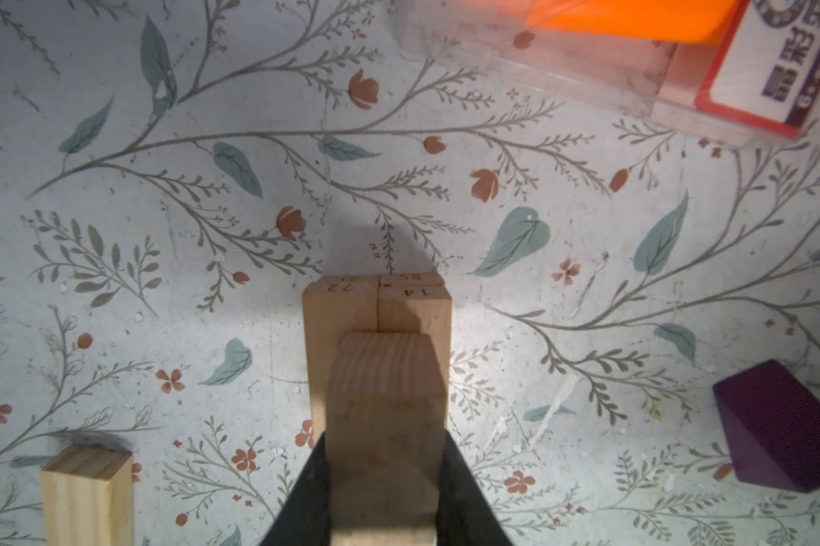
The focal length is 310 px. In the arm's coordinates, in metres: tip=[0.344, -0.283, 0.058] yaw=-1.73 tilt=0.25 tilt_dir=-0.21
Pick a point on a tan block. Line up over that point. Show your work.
Tan block: at (385, 401)
Where the gripper would land: (380, 451)
Error right in the picture ≈ 0.001 m
Error up in the picture ≈ 0.027 m
Picture right, in the arm's axes = (cos(yaw), sin(yaw)) = (cos(-1.73), sin(-1.73)) = (-0.159, -0.987)
Picture up, in the arm's axes = (-sin(yaw), cos(yaw)) = (0.987, -0.159)
Move = error right × picture right + error up × picture up = 0.001 × (-0.159, -0.987) + 0.027 × (0.987, -0.159) = (0.026, -0.005) m
Goal = tip + move = (0.344, -0.283) + (0.026, -0.005) = (0.370, -0.288) m
Length of the move = √(0.026² + (-0.005)²) = 0.026 m
Already lined up (within 0.02 m)? 0.026 ≥ 0.02, so no
